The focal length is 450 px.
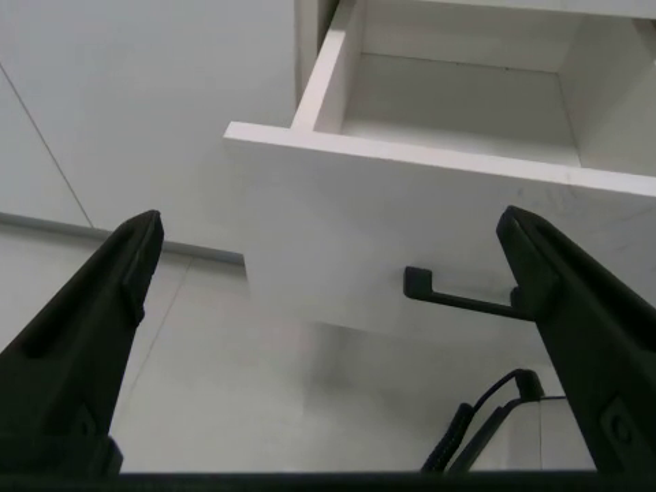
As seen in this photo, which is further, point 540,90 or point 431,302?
point 540,90

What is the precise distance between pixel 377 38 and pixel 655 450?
0.671m

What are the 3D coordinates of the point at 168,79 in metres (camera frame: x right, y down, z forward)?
(-0.189, -0.197, 0.524)

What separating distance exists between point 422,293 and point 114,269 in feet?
0.881

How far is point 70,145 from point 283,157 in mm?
499

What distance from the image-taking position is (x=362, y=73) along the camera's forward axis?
2.107 feet

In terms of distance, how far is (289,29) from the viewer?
45.6cm

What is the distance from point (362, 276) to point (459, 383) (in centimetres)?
44.7

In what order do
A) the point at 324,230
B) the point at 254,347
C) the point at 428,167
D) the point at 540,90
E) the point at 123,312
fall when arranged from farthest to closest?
the point at 254,347 → the point at 540,90 → the point at 324,230 → the point at 428,167 → the point at 123,312

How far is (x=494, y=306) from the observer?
13.26 inches

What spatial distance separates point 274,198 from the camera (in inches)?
12.31

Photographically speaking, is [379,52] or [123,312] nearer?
[123,312]

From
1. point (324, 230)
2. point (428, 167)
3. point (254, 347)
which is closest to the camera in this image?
point (428, 167)

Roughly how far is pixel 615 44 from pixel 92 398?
605mm

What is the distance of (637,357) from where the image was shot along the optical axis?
0.081 m

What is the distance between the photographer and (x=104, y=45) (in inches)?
19.83

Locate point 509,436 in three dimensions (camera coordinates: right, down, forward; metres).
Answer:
(0.189, 0.199, 0.474)

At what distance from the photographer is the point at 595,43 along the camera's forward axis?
1.813 feet

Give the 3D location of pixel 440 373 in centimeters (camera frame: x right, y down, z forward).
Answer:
(18.2, 20.7, 73.3)

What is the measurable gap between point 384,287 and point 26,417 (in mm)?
321

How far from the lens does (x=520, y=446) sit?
1.516ft

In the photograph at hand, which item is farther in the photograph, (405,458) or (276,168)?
(405,458)

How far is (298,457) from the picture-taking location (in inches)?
25.38
